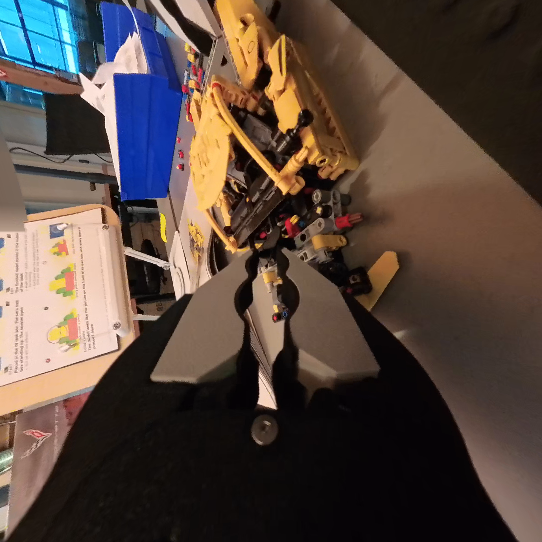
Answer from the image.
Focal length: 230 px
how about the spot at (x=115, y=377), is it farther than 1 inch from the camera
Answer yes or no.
Yes
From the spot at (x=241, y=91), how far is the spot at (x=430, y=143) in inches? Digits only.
4.5
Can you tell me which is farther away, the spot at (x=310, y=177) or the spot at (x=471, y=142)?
spot at (x=310, y=177)
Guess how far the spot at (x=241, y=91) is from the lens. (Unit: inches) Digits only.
5.7
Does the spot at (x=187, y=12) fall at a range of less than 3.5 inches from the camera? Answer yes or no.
No
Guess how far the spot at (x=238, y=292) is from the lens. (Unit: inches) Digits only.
3.7
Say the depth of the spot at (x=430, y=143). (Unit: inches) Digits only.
4.1
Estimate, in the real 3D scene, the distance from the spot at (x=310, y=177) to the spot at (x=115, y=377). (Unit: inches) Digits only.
5.2
